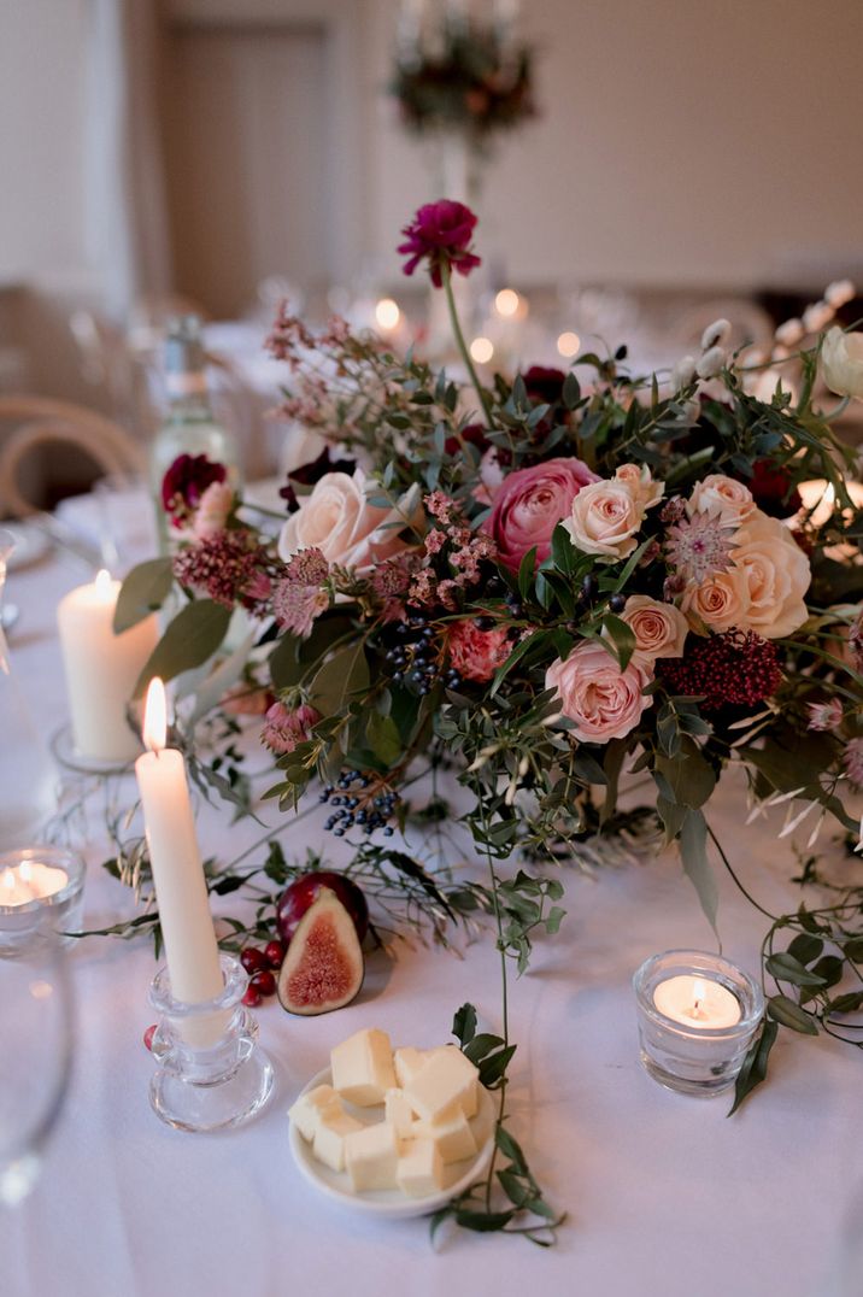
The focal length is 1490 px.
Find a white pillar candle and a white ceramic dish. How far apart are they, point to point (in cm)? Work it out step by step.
White pillar candle: pixel (176, 868), depth ~ 64.7 cm
White ceramic dish: pixel (391, 1197), depth ~ 62.9 cm
Difference across the image ~ 16.6 cm
Depth difference = 64.7 - 62.9 = 1.8 cm
Distance = sqrt(difference across the image**2 + depth difference**2) = sqrt(16.6**2 + 1.8**2) = 16.7 cm
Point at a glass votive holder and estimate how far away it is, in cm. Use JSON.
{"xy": [696, 1020], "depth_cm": 71.1}
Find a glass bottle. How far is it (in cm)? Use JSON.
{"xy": [187, 416], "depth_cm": 112.9}
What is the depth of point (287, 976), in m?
0.76
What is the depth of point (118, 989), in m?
0.78
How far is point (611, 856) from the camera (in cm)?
88.4
